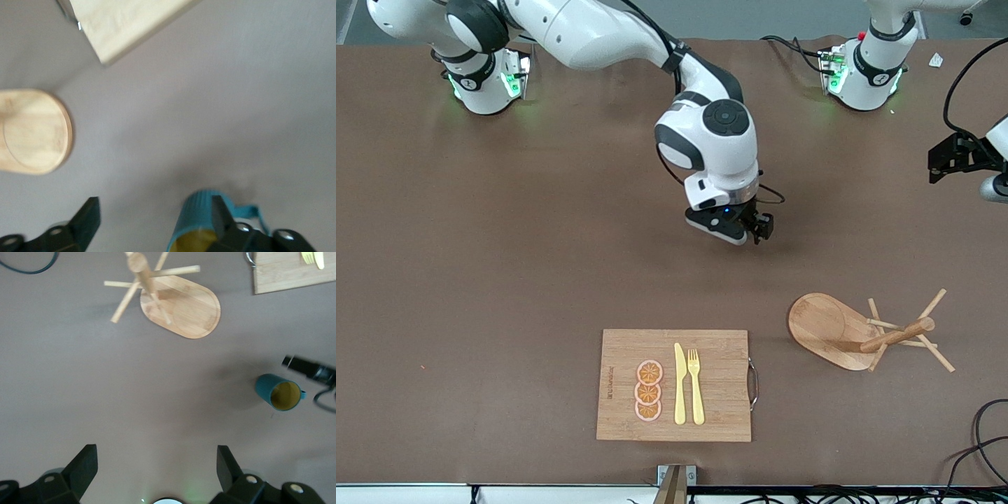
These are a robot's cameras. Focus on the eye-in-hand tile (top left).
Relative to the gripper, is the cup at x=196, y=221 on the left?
no
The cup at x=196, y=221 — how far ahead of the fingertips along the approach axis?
1.4 inches
